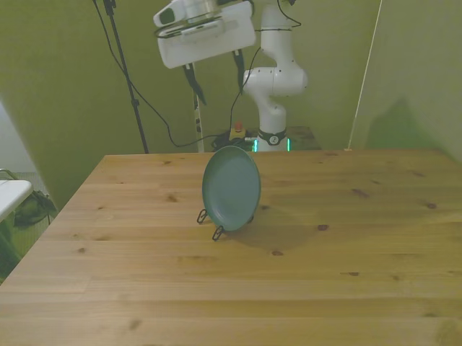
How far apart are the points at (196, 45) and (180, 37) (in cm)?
3.5
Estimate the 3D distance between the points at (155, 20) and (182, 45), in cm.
6.7
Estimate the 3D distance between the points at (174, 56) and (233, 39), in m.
0.127
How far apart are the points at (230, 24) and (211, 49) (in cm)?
6.1
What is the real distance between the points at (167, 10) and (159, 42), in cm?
6.3
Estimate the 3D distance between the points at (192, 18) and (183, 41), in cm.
4.8
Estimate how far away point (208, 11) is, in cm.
52.5
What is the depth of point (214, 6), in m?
0.530
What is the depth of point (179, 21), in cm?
55.5
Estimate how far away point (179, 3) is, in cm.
51.6
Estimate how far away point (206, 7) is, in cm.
52.0
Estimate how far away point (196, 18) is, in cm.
53.6
